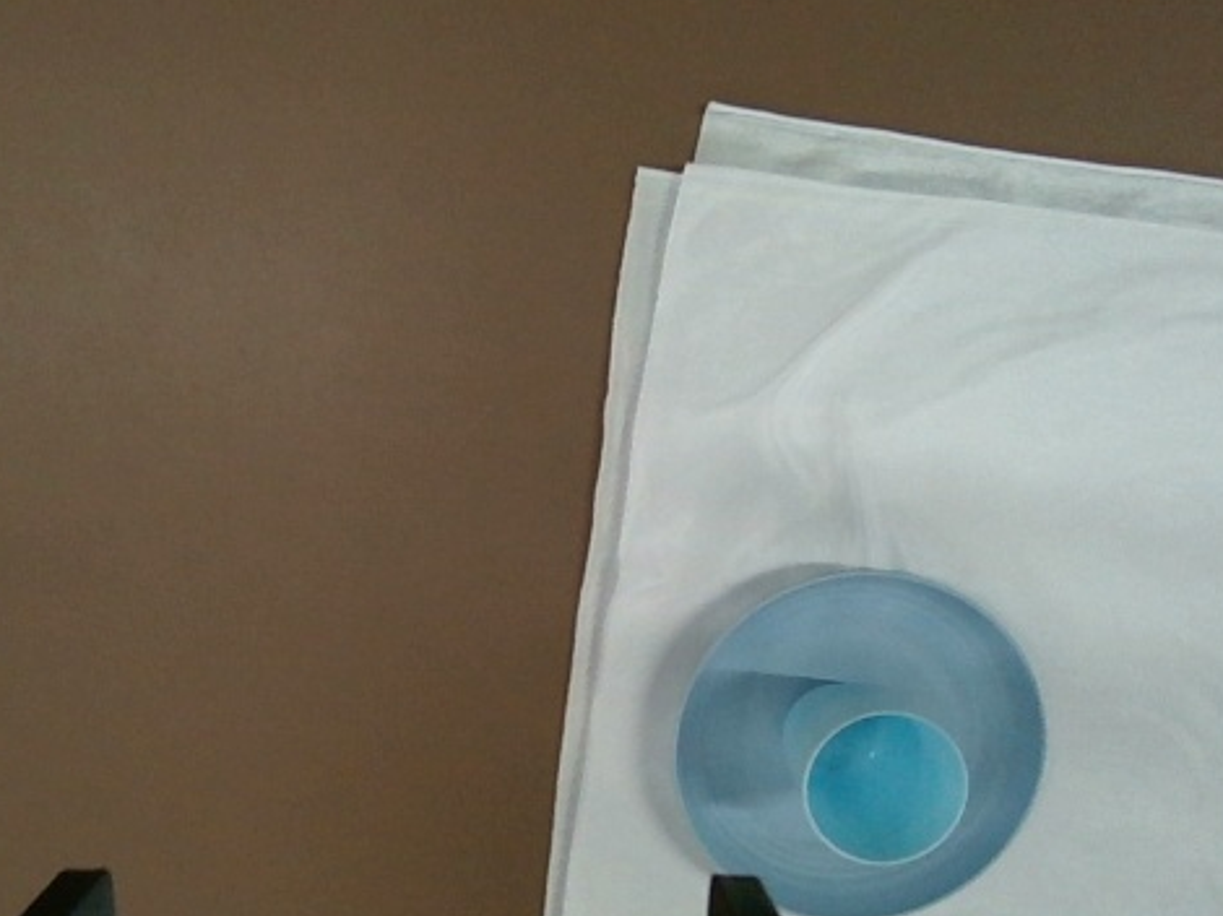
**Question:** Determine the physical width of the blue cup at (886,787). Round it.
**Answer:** approx. 0.08 m

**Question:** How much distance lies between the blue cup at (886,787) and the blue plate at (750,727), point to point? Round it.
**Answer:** approx. 0.07 m

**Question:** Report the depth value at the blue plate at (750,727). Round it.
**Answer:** approx. 0.56 m

